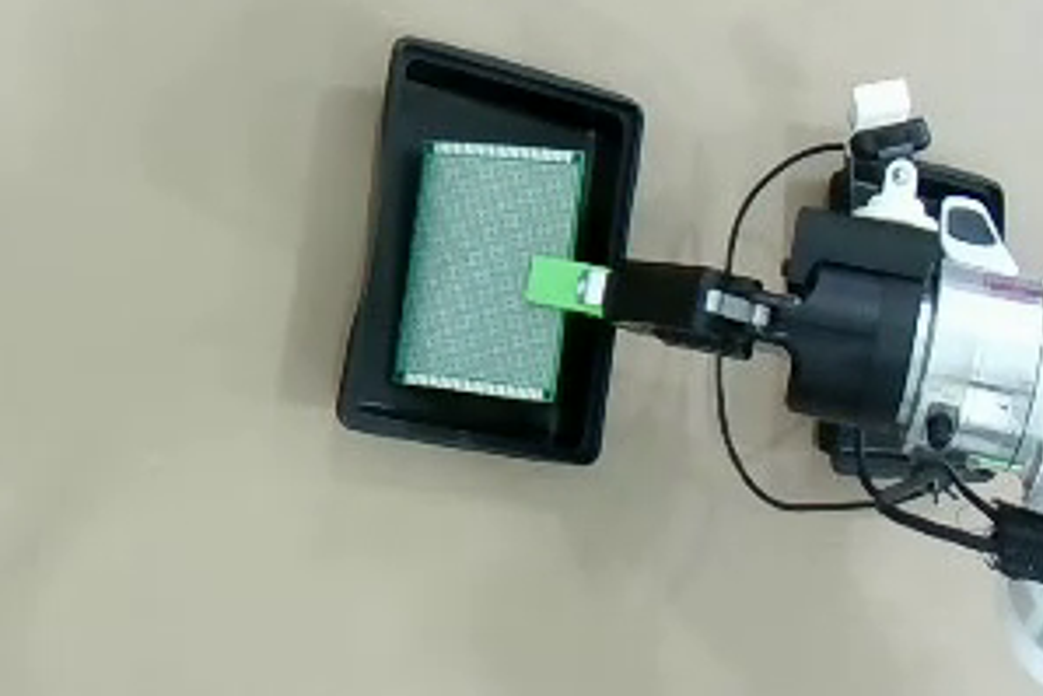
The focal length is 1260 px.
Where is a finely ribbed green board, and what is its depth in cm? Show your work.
Location: (498, 208)
Edges: (473, 393), (506, 147)
Apparent size = √((506 - 473)² + (393 - 147)²) = 248 px
Physical size ≈ 12.7 cm
Depth = focal length · physical size / apparent size = 1260 · 12.7 / 248 = 64.5 cm
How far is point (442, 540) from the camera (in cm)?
62.5
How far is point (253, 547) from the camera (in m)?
0.591
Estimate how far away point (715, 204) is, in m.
0.677
